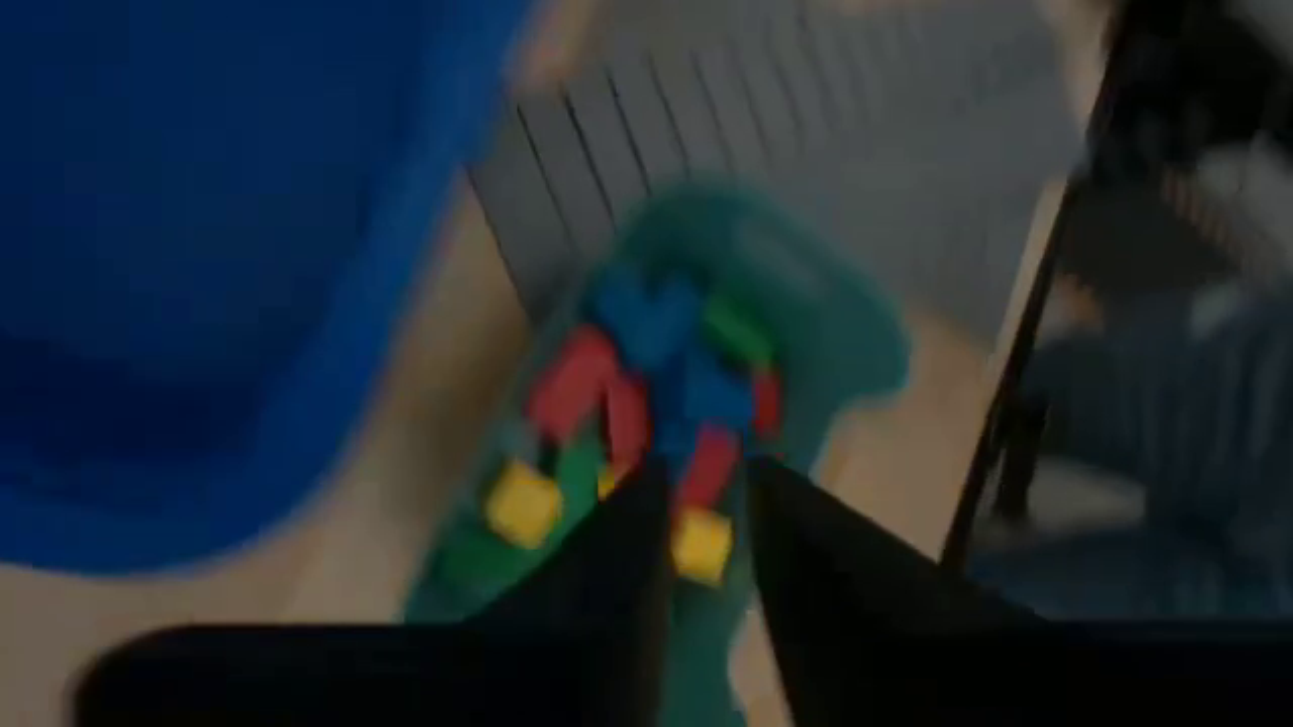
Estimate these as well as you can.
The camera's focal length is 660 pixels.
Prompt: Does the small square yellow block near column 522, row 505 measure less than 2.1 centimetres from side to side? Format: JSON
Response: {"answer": false}

